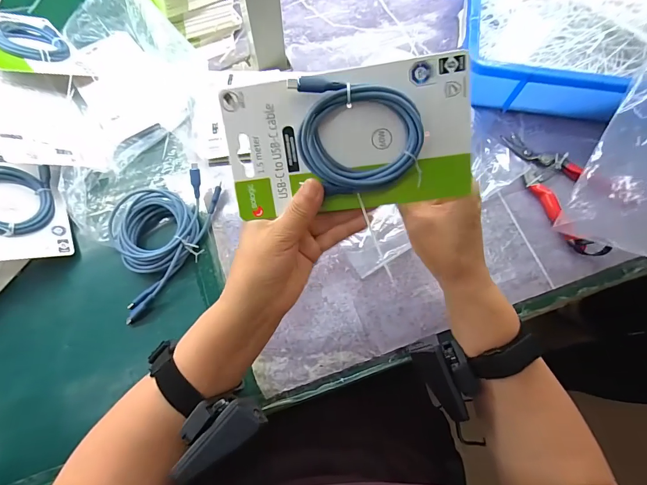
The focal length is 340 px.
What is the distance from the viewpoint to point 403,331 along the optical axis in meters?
0.366

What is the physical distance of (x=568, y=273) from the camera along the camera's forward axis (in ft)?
1.232

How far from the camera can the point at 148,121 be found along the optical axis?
1.514ft

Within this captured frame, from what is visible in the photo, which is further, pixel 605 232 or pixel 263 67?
pixel 263 67

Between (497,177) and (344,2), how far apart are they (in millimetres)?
362

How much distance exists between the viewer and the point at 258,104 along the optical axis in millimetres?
256

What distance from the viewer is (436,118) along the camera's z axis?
0.811 ft

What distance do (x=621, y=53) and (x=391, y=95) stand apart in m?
0.361

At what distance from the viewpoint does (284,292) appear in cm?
27.9

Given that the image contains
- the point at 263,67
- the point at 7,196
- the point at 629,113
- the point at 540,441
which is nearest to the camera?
the point at 540,441

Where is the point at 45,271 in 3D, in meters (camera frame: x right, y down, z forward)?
(-0.317, 0.033, 0.392)

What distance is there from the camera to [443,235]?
266 mm

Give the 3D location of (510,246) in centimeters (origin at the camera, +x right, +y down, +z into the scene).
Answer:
(21.3, 0.4, 39.3)

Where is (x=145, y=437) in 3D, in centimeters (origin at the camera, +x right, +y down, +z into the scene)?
(-14.0, 15.4, 27.2)

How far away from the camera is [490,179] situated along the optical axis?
0.416 meters

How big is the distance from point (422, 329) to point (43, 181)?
0.463 meters

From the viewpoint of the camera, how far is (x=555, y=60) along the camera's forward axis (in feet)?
1.418

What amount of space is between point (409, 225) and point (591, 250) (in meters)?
0.254

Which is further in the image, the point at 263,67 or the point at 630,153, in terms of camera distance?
the point at 263,67

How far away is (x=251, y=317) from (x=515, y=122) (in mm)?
411

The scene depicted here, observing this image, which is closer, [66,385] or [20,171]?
[66,385]

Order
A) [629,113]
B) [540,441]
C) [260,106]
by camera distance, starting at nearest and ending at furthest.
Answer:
1. [260,106]
2. [540,441]
3. [629,113]

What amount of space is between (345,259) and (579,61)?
14.71 inches
